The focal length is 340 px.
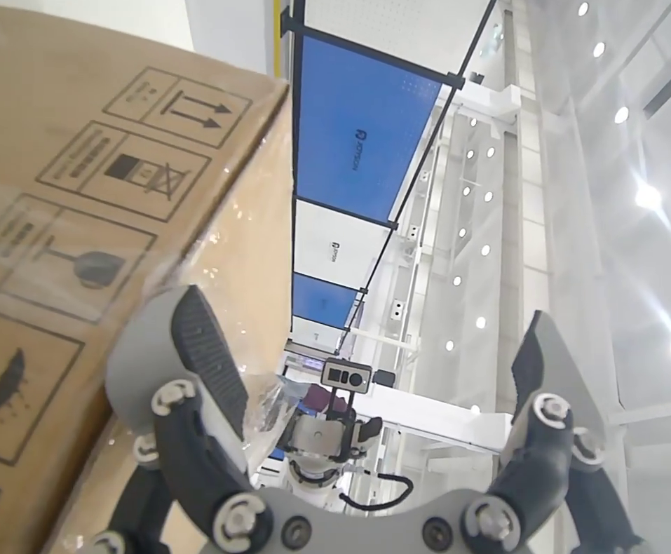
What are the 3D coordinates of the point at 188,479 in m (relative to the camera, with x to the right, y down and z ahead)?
(-0.031, 0.043, 0.070)

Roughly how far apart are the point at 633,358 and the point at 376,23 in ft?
19.92

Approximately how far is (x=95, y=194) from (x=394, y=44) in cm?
233.5

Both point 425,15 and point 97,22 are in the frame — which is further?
point 425,15

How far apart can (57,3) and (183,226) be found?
0.21 metres

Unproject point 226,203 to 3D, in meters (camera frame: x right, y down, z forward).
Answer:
(-0.037, -0.025, 0.120)

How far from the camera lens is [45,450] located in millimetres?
77

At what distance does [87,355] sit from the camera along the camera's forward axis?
8.9 cm

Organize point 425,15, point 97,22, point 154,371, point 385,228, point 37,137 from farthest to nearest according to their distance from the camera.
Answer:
point 385,228
point 425,15
point 97,22
point 37,137
point 154,371

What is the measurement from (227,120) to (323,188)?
302.3cm

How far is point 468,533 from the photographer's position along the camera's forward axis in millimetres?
55

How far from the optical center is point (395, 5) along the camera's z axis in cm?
182.1

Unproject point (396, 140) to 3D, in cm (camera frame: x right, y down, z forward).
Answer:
(44.7, -99.7, 246.7)

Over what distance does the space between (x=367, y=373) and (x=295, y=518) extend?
39.7 centimetres

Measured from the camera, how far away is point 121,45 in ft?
0.51

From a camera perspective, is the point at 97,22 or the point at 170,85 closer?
the point at 170,85

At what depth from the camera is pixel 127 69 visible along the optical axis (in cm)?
14.5

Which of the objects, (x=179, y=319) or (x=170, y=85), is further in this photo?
(x=170, y=85)

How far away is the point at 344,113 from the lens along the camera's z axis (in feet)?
7.96

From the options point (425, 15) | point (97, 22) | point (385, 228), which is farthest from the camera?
point (385, 228)

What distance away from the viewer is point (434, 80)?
2062 millimetres

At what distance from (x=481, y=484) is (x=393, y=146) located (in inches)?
266.64

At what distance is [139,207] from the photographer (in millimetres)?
112
